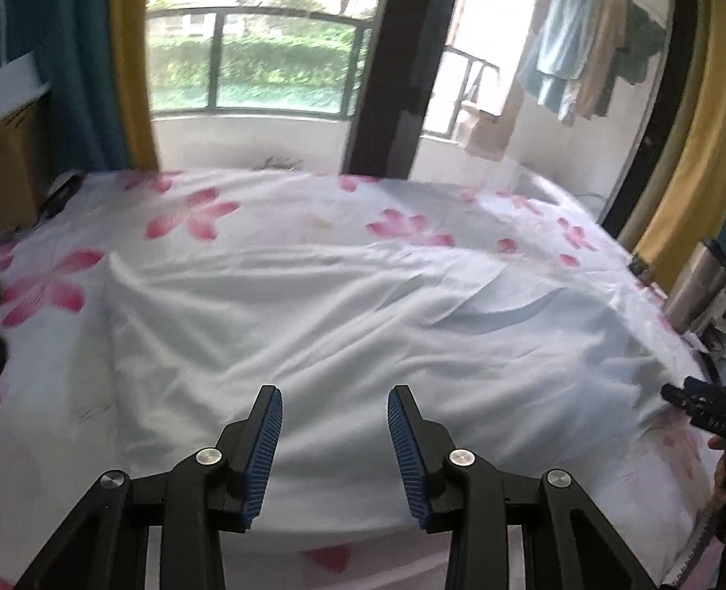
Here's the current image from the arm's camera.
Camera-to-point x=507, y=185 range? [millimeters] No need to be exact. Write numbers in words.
Two thousand two hundred twenty-seven millimetres
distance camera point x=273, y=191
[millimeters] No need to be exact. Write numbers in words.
Three hundred eighty millimetres
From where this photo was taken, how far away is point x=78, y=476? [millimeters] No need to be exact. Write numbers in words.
One hundred nine millimetres
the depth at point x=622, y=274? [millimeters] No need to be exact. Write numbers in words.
Four hundred sixty-four millimetres
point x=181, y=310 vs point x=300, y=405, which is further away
Point x=181, y=310
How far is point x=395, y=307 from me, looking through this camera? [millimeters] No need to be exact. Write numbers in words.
Two hundred thirty-five millimetres
